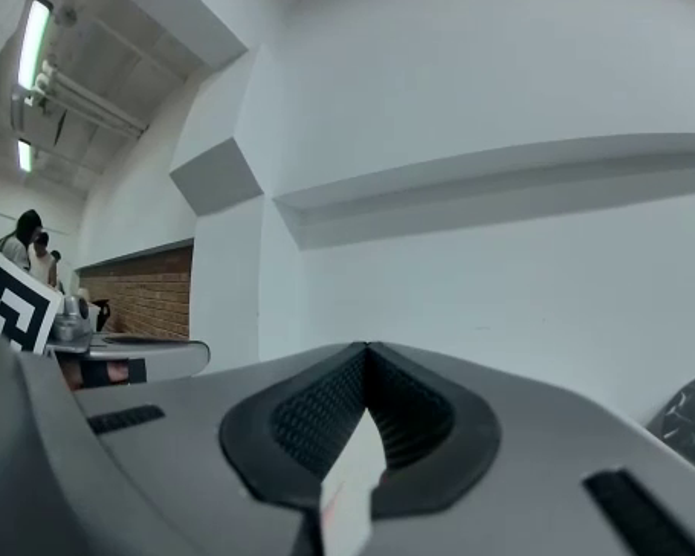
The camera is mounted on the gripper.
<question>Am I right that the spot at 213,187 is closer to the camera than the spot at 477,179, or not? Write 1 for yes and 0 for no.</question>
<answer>0</answer>
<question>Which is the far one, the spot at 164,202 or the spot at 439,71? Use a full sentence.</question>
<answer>Depth comparison of the spot at 164,202 and the spot at 439,71: the farther is the spot at 164,202.</answer>
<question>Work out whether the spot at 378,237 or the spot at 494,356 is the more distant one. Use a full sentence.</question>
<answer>Between the spot at 378,237 and the spot at 494,356, the one lying at greater depth is the spot at 378,237.</answer>
